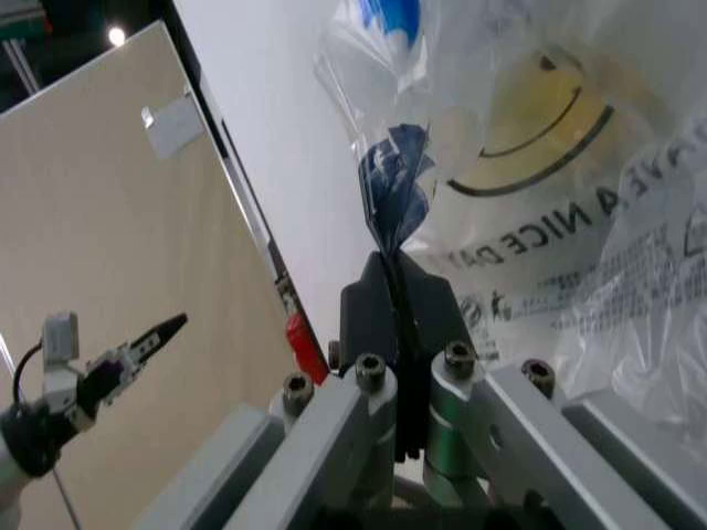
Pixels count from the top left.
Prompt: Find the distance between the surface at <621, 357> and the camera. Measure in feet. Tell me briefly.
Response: Looks like 1.0 feet.

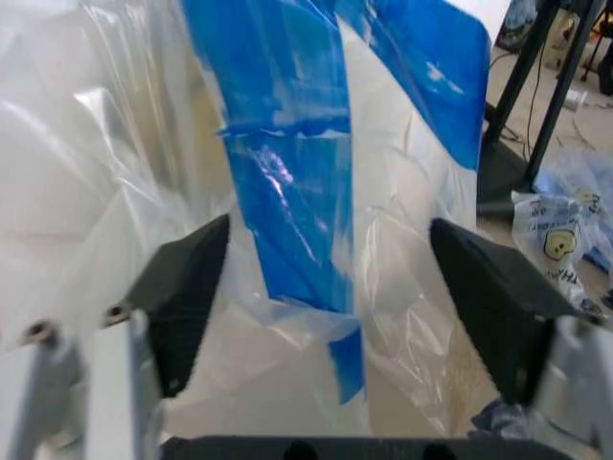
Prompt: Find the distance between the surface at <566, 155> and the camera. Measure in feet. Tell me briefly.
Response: Looks like 3.7 feet.

